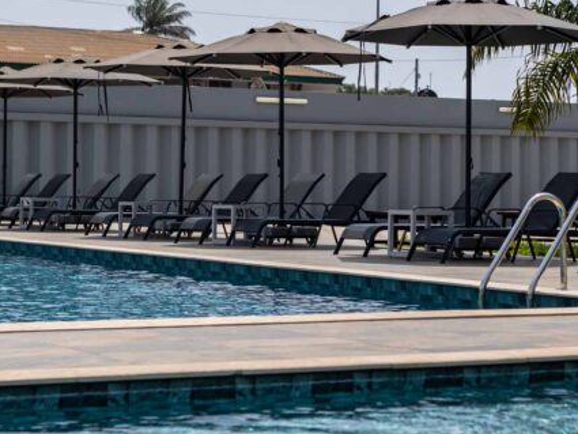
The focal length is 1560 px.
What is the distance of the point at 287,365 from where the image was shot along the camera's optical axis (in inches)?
231

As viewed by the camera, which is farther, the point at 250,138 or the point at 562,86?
the point at 250,138

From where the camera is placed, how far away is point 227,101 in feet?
82.0

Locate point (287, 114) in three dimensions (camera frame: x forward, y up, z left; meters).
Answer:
(25.27, 1.66, 0.02)

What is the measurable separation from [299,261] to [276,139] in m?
11.9

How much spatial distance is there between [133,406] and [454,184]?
2118 cm

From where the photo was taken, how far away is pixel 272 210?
2421 centimetres

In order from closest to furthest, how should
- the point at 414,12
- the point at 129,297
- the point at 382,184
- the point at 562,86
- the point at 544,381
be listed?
the point at 544,381 → the point at 129,297 → the point at 414,12 → the point at 562,86 → the point at 382,184

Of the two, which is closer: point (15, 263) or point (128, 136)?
point (15, 263)

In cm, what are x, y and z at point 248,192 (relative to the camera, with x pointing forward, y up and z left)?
(1750, 27, 46)

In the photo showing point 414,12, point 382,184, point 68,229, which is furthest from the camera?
point 382,184

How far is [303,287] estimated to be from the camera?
11921 mm

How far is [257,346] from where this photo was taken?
663 centimetres

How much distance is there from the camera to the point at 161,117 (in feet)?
81.5

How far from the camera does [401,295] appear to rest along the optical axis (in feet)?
35.9

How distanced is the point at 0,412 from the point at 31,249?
1113 centimetres

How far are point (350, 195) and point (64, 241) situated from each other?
3.11m

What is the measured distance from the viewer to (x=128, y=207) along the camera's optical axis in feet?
69.1

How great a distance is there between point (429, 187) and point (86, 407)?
21132mm

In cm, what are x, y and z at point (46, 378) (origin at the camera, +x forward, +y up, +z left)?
(548, -57, 85)

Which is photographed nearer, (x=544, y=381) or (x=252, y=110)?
(x=544, y=381)

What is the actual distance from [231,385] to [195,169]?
758 inches

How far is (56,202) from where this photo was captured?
71.6 ft
